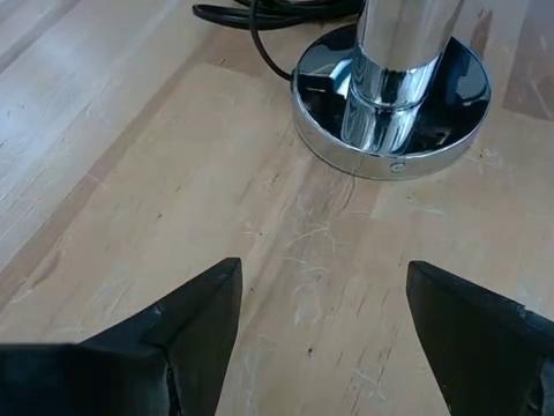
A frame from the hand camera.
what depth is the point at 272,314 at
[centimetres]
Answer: about 15.5cm
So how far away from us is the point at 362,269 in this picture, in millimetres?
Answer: about 162mm
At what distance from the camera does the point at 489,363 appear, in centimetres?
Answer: about 6.7cm
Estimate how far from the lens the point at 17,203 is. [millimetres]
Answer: about 190mm
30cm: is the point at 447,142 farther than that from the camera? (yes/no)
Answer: no
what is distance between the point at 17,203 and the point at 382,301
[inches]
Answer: about 7.3in
